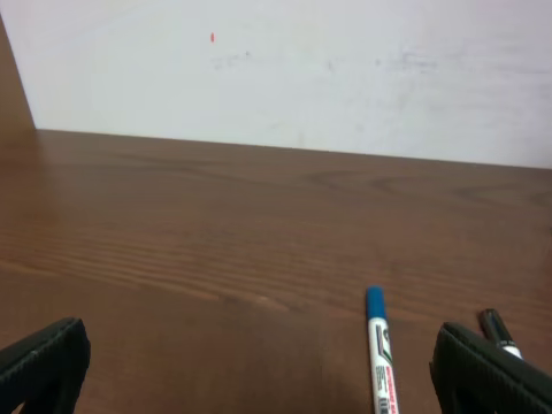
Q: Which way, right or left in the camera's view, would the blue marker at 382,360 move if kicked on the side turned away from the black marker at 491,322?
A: right
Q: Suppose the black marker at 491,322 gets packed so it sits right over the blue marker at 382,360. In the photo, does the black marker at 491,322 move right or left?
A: left
